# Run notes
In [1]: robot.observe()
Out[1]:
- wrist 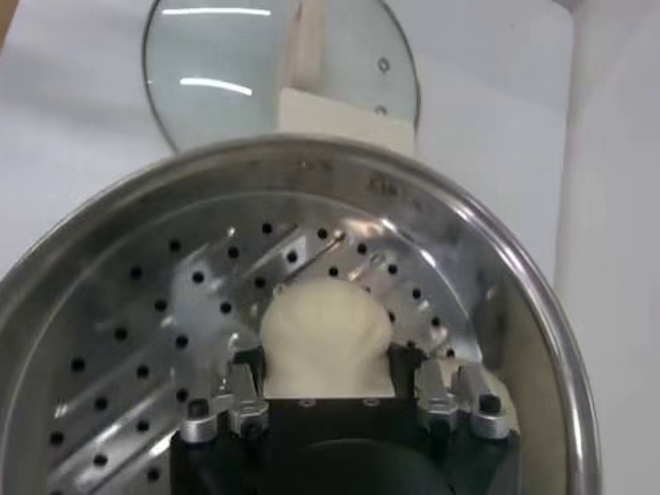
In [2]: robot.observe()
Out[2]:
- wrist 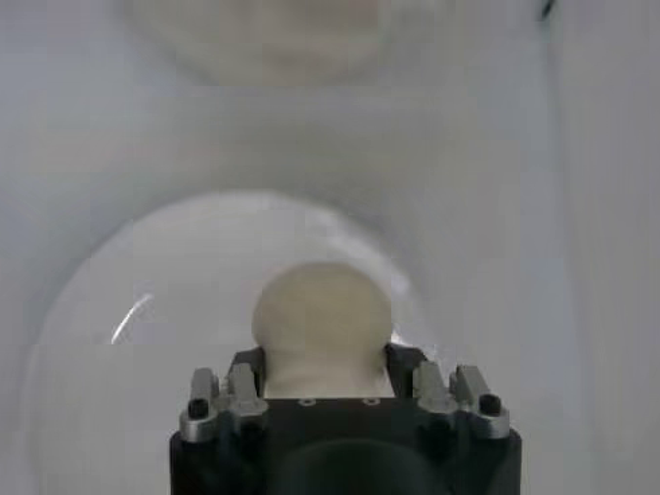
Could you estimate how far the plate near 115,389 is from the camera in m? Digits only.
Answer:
0.311
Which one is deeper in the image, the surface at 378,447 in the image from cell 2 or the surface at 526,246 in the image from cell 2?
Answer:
surface at 526,246 in the image from cell 2
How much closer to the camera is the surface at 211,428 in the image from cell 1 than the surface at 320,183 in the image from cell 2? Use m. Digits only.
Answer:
0.253
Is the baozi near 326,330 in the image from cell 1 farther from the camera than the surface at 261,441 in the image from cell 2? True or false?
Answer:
True.
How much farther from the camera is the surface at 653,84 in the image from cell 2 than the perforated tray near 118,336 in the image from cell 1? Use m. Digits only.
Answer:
0.270
